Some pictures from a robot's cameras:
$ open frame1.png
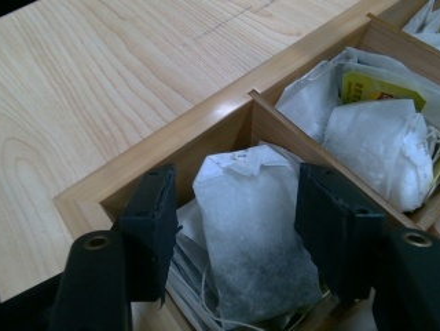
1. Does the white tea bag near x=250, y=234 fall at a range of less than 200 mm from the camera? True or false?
true
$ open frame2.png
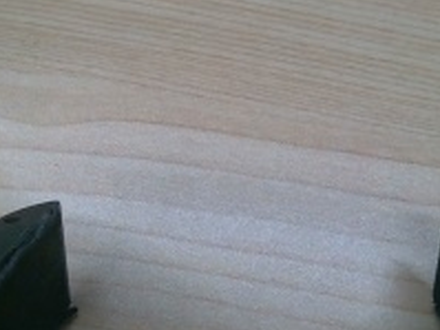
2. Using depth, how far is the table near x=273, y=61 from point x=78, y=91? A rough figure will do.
approximately 55 mm
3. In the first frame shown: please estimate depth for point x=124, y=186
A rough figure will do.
approximately 98 mm
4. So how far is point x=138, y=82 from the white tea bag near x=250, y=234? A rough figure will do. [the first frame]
approximately 166 mm
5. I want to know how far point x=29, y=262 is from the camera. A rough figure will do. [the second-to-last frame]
approximately 160 mm
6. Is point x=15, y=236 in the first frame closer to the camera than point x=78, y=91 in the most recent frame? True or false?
false
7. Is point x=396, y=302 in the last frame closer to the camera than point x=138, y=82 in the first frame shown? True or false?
true
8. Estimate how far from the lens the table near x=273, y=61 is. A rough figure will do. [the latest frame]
approximately 138 mm
